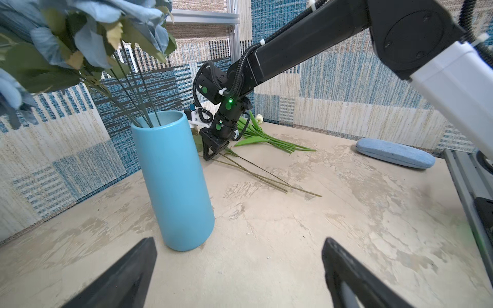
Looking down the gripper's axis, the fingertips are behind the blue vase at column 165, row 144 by fourteen centimetres.
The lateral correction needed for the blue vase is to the left.
